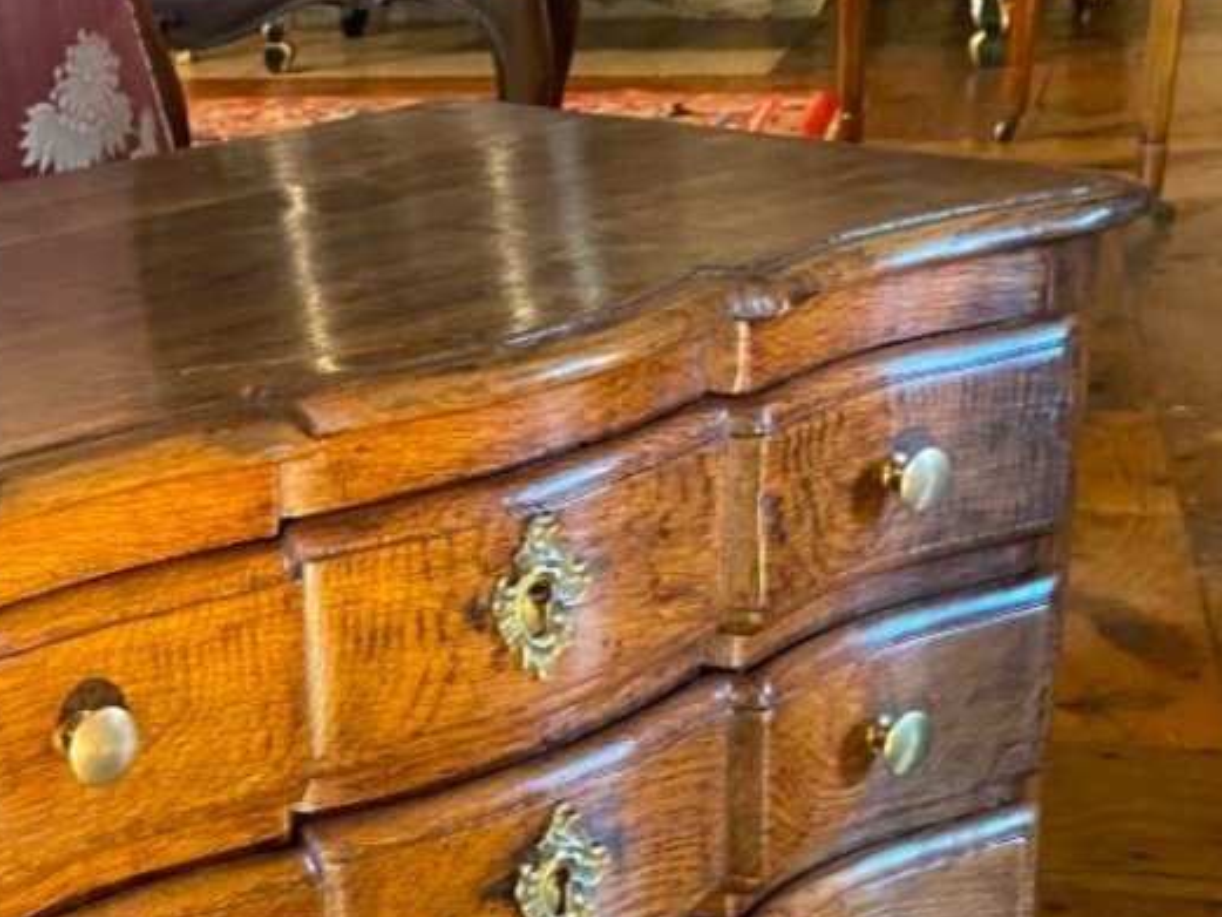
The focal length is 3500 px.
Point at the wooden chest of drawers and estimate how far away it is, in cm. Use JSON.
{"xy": [188, 768], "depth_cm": 123.2}
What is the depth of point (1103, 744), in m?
2.155
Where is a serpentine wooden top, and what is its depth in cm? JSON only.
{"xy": [97, 327], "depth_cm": 129.4}
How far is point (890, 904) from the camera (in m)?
1.481
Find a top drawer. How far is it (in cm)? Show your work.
Pixel: (669, 554)
Opposite edges: (317, 688), (1070, 399)
Size in the image = √((1070 − 317)² + (688 − 399)²) = 807 px
Real size ≈ 30.5 cm
Depth = focal length × real size ÷ size in the image = 3500 × 30.5 ÷ 807 = 132.3 cm
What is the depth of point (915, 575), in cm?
142.6
